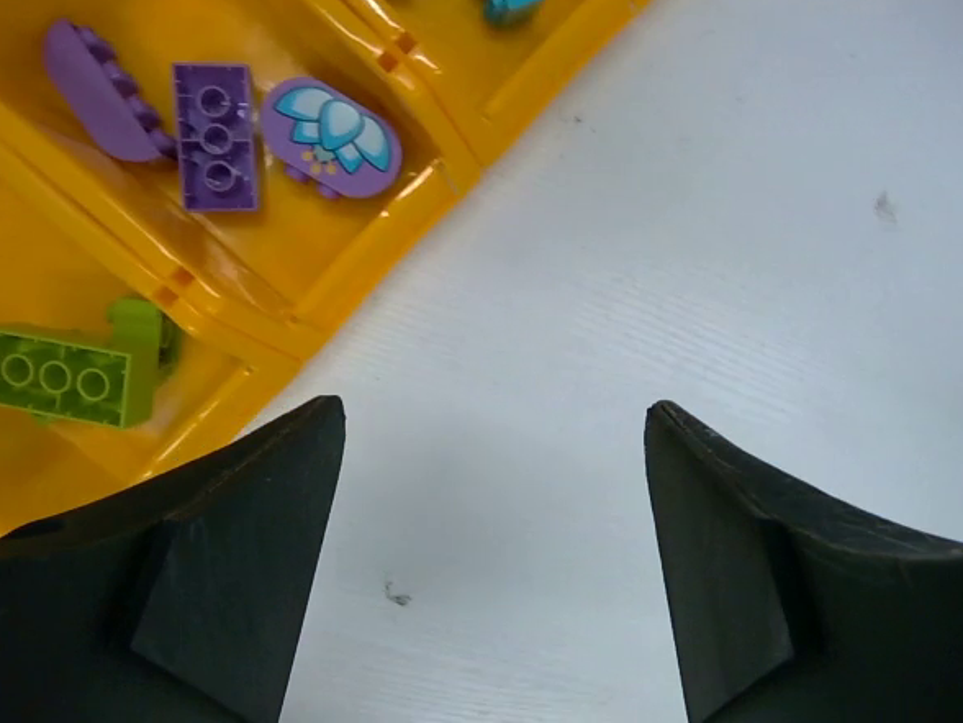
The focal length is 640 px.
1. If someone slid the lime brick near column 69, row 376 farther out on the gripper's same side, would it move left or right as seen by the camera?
left
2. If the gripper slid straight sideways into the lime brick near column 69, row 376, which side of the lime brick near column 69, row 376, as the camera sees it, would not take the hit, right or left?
left
